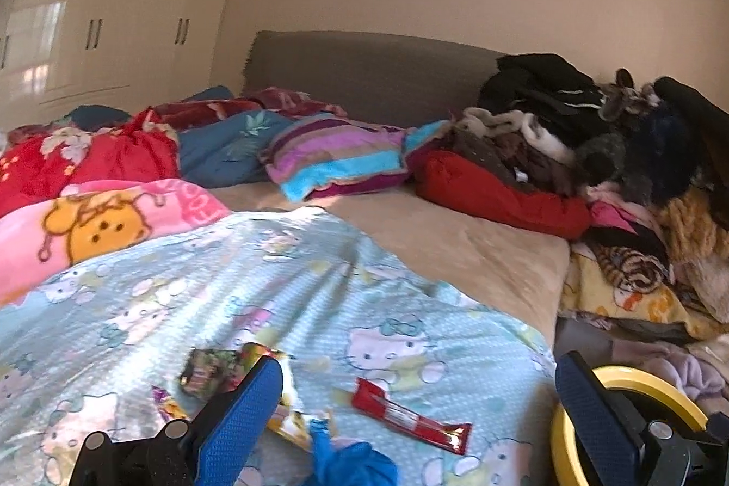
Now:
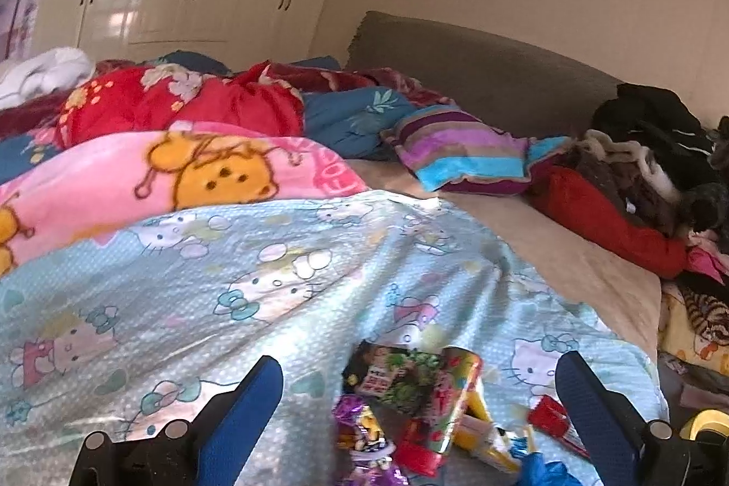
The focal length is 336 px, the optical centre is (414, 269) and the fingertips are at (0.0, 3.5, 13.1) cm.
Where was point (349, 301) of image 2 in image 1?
[195, 318]
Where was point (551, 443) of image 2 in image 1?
[377, 425]
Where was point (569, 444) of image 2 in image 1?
[392, 424]
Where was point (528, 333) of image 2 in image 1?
[366, 320]
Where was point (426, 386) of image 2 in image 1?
[225, 378]
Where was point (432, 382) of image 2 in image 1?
[230, 374]
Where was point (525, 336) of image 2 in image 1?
[362, 324]
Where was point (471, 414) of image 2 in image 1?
[280, 402]
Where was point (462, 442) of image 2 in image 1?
[274, 427]
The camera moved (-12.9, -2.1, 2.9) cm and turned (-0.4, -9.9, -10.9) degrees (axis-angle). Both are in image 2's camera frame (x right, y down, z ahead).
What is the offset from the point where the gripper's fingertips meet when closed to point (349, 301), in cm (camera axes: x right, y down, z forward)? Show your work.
Same point in image 1: (195, 318)
Lens distortion: too large to triangulate
Depth ≈ 31.2 cm
Right of the camera = (x - centre x) × depth / focal length = (349 - 414) × 31.2 / 336 = -6.0 cm
Down from the camera = (y - centre y) × depth / focal length = (301 - 269) × 31.2 / 336 = 3.0 cm
Offset = (right, down, depth) - fingertips = (-6.0, 3.0, 31.2) - (0.0, 3.5, 13.1) = (-6.0, -0.5, 18.1) cm
Would closing now pinch that exact spot? no
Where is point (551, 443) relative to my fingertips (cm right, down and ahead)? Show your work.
Same point in image 1: (377, 425)
Lens distortion: too large to triangulate
Depth ≈ 24.1 cm
Right of the camera ≈ 11.7 cm
Down from the camera ≈ 14.9 cm
Offset = (right, down, depth) - fingertips = (11.7, 14.9, 24.1) - (0.0, 3.5, 13.1) = (11.7, 11.4, 11.0) cm
Would closing now pinch that exact spot? no
